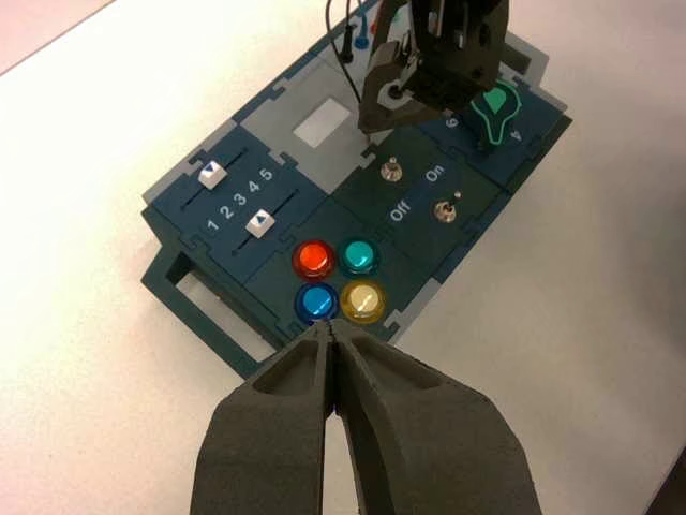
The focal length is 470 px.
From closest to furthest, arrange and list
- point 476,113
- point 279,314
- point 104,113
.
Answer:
point 279,314 → point 476,113 → point 104,113

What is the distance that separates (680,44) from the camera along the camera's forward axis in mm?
587

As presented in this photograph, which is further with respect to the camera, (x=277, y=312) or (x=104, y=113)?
(x=104, y=113)

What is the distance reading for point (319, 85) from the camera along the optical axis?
40.6 centimetres

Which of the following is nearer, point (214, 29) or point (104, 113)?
point (104, 113)

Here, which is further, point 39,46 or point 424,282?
point 39,46

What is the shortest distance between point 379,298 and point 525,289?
0.185 meters

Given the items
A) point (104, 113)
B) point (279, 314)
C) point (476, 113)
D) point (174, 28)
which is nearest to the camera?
point (279, 314)

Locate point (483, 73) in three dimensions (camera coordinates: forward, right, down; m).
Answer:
(0.255, 0.074, -0.098)

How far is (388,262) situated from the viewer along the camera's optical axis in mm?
356

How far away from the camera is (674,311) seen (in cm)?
46.8

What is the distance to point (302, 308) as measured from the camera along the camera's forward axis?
32.9 cm

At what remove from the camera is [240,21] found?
52.7 cm

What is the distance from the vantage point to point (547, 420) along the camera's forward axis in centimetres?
41.7

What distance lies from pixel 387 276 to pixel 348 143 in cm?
11.9

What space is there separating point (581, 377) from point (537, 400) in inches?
1.90

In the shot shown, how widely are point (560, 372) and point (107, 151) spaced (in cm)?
47.6

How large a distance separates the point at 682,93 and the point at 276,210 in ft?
1.643

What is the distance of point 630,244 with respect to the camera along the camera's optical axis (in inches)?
19.10

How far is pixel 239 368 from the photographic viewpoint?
0.317 meters

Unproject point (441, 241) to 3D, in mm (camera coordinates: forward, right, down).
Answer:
(367, 75, -12)

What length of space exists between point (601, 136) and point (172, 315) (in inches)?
19.02

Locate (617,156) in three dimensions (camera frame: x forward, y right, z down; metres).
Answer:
(0.520, 0.290, -0.108)
